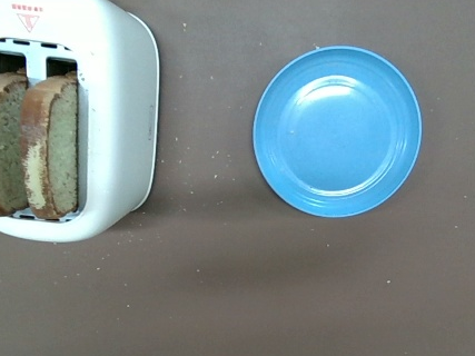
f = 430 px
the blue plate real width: 7.7 inches
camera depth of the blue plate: 20.4 inches
